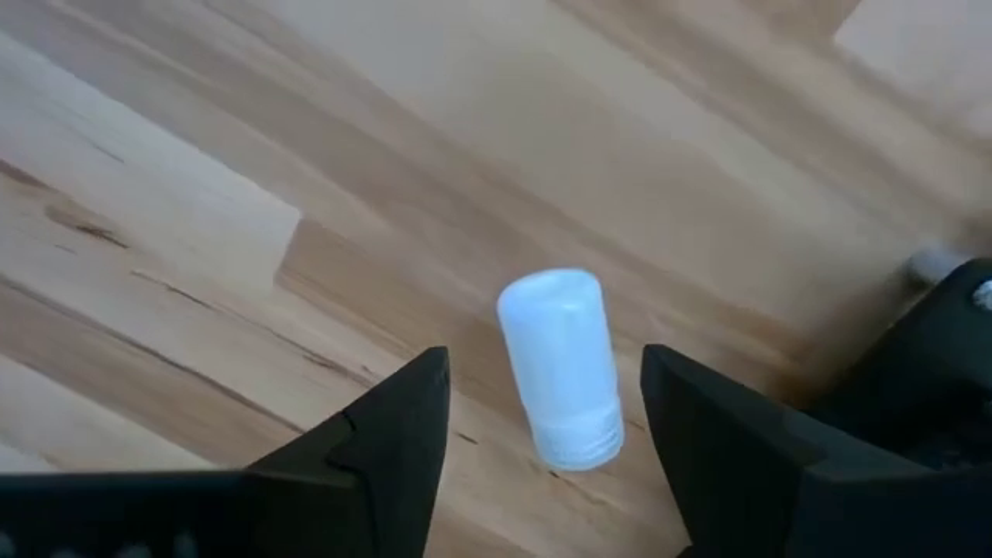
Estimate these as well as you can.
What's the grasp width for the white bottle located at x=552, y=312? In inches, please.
1.3 in
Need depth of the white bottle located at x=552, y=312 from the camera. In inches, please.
6.1 in
